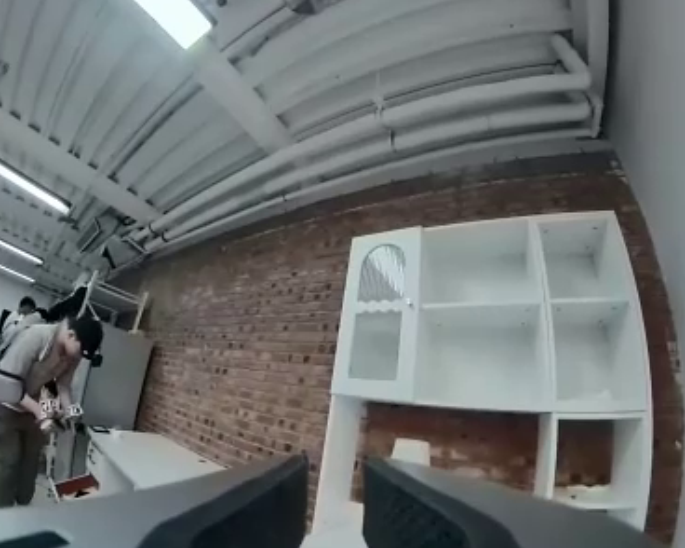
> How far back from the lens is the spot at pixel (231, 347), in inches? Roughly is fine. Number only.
70
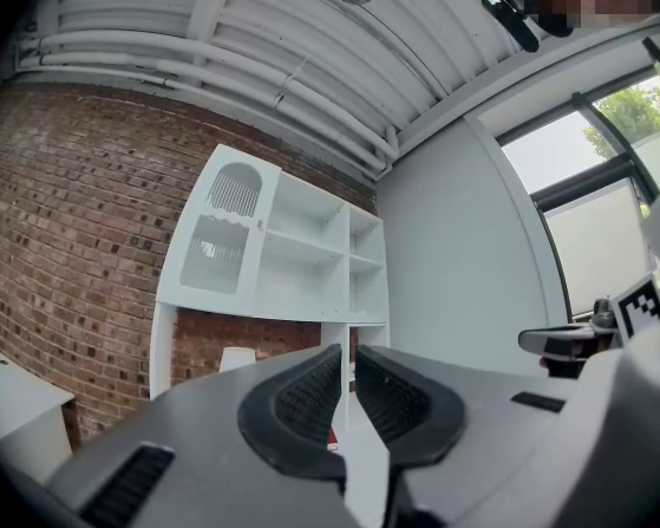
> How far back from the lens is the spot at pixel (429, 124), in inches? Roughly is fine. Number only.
44
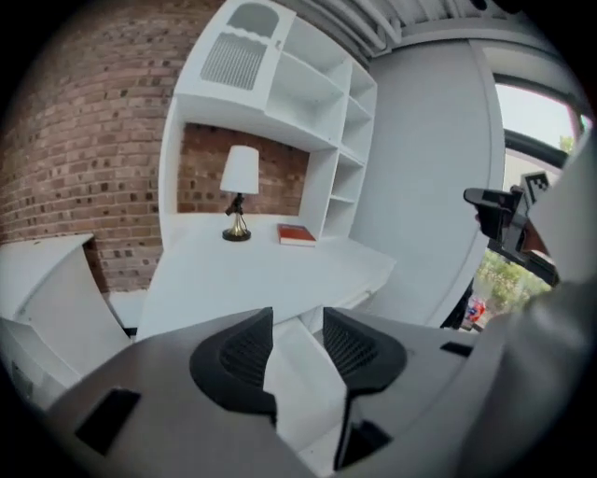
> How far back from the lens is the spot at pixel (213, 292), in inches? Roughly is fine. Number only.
11
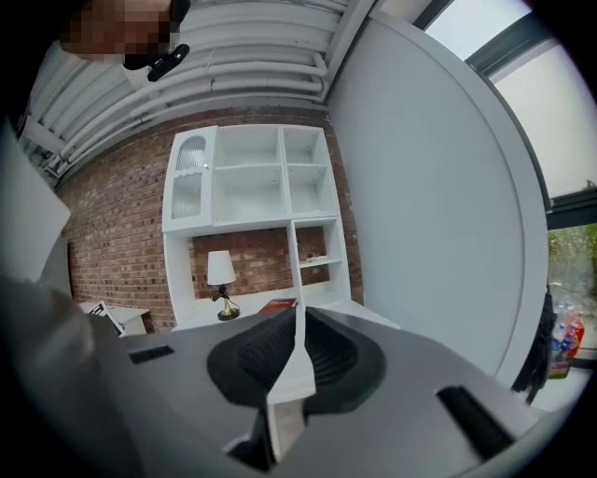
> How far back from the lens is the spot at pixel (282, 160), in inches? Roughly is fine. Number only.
30
